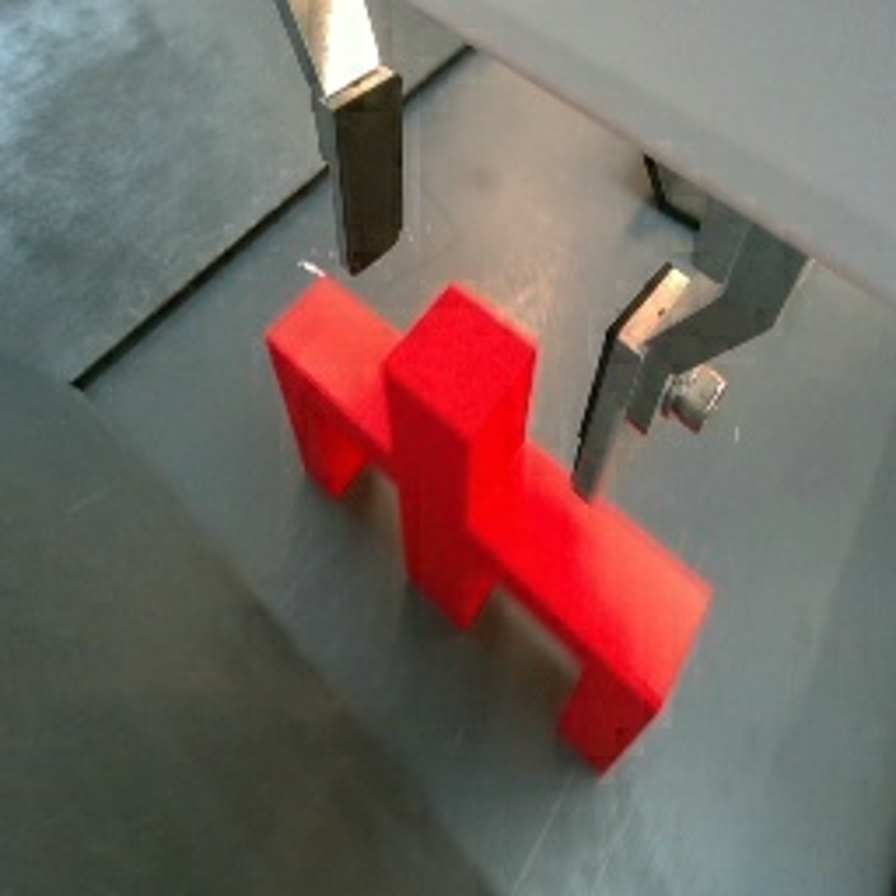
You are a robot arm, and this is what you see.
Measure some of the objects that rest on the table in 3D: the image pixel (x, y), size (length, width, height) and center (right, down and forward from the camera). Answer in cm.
- red plastic block: [442, 407], [15.3, 3.4, 10.0], [0.4, 1.1, 18.7] cm

